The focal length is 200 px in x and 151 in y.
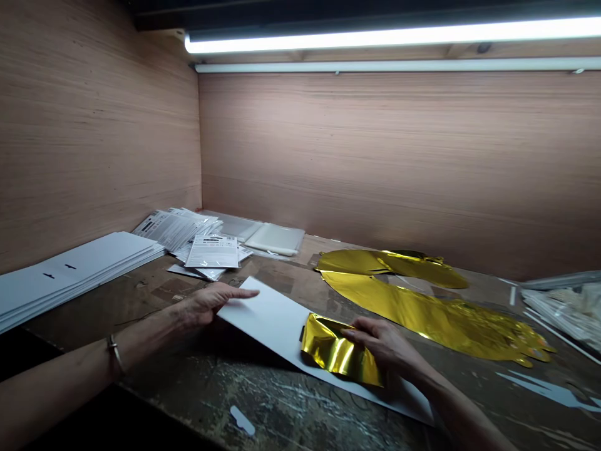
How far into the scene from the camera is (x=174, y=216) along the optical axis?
1.635 feet

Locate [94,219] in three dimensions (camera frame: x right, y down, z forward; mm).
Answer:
(-474, -19, 376)

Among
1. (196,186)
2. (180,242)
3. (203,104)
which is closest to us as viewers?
(180,242)

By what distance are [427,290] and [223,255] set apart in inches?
19.98

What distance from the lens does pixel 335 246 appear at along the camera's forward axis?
2.194 feet

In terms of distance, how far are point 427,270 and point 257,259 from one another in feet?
1.627

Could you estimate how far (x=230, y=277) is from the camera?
42.3cm

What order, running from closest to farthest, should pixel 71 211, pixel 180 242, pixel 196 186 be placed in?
1. pixel 71 211
2. pixel 180 242
3. pixel 196 186

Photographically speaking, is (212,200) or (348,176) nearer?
(348,176)

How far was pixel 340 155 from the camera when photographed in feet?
1.856

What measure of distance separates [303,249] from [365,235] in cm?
22.1

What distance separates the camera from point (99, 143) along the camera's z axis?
331 millimetres

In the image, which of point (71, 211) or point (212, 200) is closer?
point (71, 211)

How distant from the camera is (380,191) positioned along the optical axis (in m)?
0.604

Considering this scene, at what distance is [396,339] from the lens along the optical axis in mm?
294

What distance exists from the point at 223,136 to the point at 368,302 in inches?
28.02

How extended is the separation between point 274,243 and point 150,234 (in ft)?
1.146

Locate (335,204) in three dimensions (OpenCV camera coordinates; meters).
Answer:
(0.104, -0.087, 0.645)

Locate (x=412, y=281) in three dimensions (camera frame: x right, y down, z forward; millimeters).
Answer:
(281, 189, 562)

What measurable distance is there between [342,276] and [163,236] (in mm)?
480

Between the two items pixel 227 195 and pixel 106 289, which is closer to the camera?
pixel 106 289

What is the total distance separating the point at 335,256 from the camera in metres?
0.602

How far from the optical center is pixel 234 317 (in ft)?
0.904
